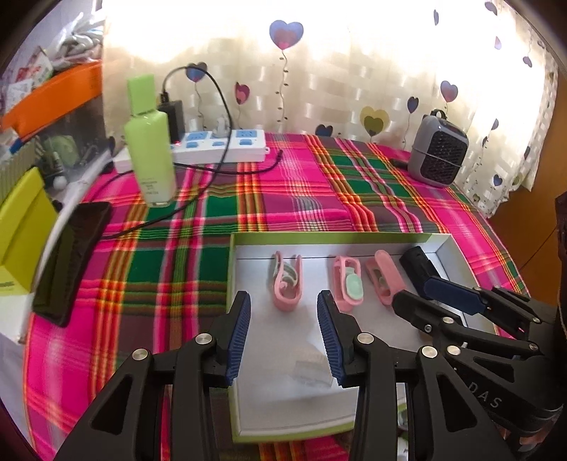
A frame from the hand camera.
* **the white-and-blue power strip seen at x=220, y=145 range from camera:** 0.29 metres.
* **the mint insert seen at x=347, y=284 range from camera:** 0.16 metres.
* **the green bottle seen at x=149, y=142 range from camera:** 0.17 metres.
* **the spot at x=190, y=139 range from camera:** 0.30 metres.
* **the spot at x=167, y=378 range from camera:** 0.06 metres.
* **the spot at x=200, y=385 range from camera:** 0.05 metres.
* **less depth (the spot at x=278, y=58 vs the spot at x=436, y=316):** The spot at x=436, y=316.
